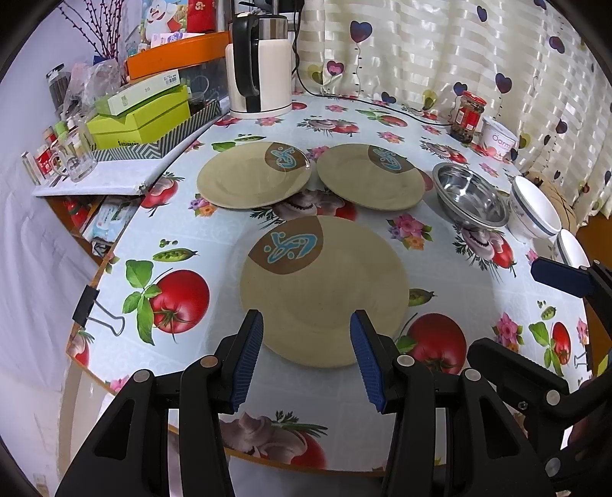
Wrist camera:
Question: Tell me how far into the scene the round table seen at (x=214, y=275) sits, measured from the camera. [metres]
Answer: The camera's distance to the round table seen at (x=214, y=275) comes out to 0.213 meters.

Question: Tell me how far into the scene pixel (x=475, y=196) sits, measured from the camera. [metres]
Answer: The camera's distance to pixel (x=475, y=196) comes out to 0.273 meters.

Question: Tell me how far into the scene pixel (x=388, y=132) sits, measured from the camera. [metres]
Answer: The camera's distance to pixel (x=388, y=132) comes out to 0.407 meters.

